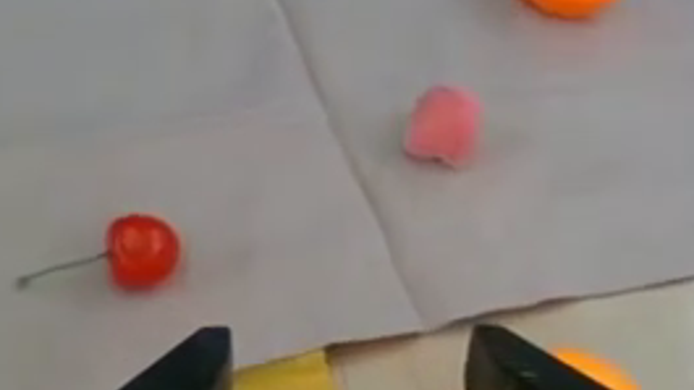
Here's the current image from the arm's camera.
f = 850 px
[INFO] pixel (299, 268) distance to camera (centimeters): 29.6
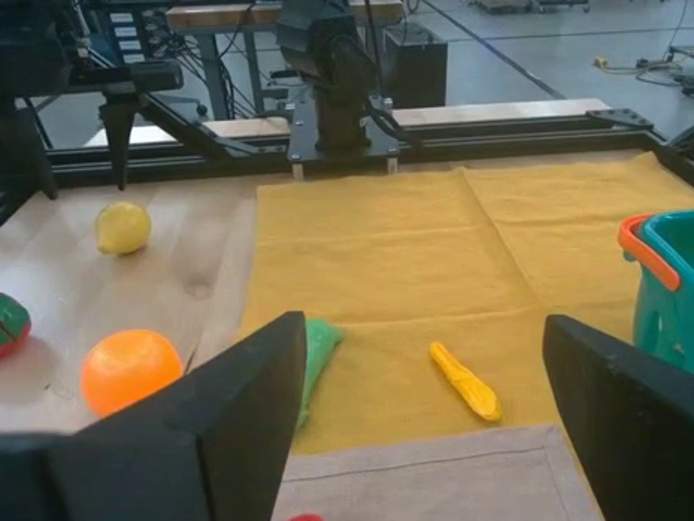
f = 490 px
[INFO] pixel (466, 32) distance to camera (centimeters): 415.1
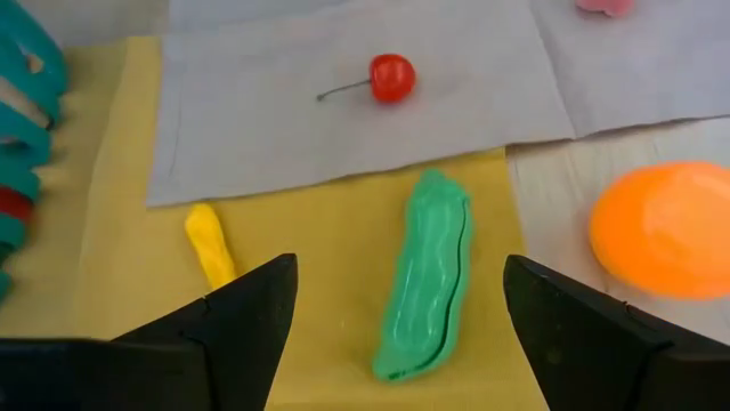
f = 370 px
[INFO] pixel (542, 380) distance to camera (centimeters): 8.7
